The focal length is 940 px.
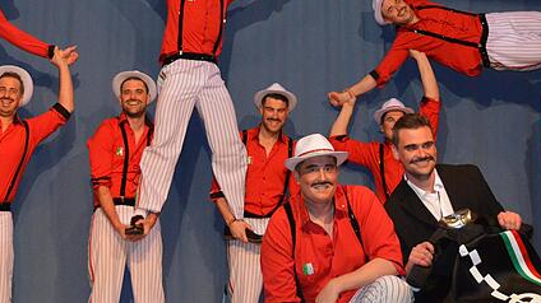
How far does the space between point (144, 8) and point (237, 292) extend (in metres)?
2.04

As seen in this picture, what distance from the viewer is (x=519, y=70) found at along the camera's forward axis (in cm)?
655

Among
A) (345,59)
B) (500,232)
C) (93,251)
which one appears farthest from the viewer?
(345,59)

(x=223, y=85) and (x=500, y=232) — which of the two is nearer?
(x=500, y=232)

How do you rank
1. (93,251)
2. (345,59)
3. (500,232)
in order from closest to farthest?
(500,232) → (93,251) → (345,59)

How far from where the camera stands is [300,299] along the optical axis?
3751 mm

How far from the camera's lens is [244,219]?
18.7 ft

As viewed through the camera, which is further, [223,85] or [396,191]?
[223,85]

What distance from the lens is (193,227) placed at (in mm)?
5950

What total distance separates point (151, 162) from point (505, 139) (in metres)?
2.57

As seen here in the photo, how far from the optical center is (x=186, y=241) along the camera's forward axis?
19.4ft

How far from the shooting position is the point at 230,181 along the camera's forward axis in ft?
18.7

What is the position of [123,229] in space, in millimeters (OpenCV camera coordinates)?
(-855, 456, 5390)

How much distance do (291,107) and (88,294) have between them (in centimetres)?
176

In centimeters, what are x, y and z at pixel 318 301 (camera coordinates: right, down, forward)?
(18, 55, 348)

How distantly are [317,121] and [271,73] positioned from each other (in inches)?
17.7

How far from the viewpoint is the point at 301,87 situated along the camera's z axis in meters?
6.35

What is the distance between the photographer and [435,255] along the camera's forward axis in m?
3.55

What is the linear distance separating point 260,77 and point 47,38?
1.44 metres

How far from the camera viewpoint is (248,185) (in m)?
5.77

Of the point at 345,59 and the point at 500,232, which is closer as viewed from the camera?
the point at 500,232

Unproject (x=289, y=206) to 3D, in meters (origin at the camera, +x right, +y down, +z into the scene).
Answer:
(0.07, 0.22, 3.76)

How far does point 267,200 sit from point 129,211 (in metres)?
0.84
